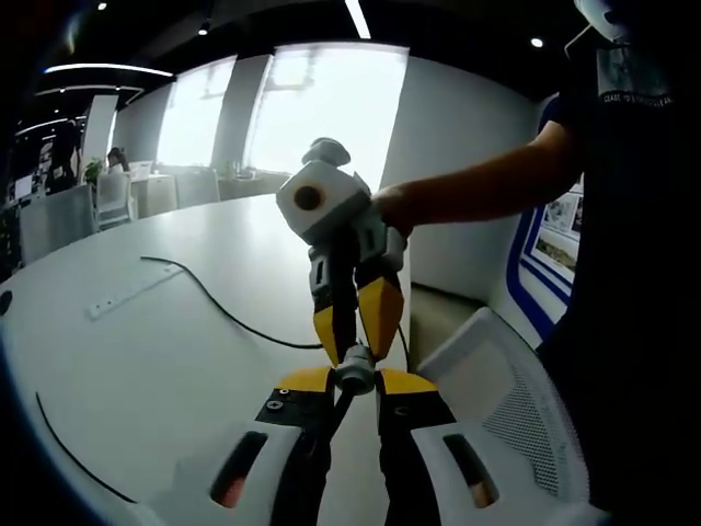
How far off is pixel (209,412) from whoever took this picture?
Looks like 208 mm.
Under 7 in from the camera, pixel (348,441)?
No.
